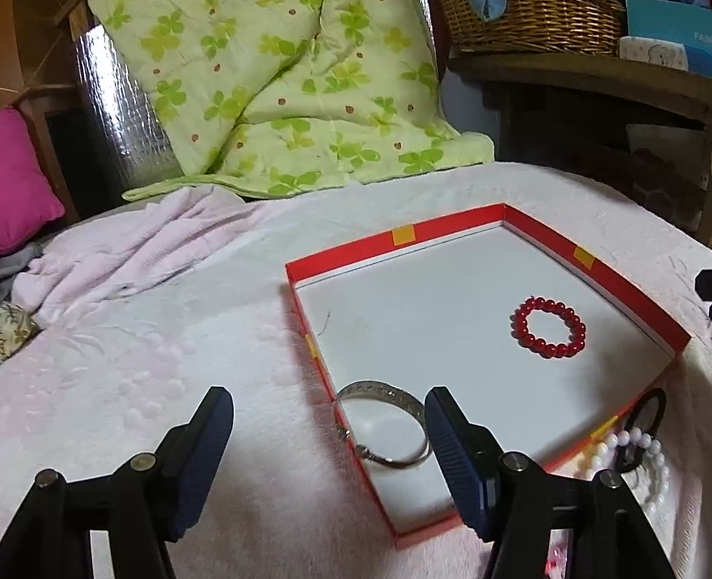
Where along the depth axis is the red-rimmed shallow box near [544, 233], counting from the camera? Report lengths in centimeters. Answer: 33.6 cm
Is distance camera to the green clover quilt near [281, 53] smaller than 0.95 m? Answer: yes
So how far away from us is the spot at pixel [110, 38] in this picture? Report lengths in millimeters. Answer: 579 mm
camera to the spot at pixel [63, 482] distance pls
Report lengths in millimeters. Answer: 54 mm
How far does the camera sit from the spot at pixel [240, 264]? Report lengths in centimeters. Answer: 43.7 cm
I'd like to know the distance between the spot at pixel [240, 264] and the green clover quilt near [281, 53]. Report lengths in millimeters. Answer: 617 mm
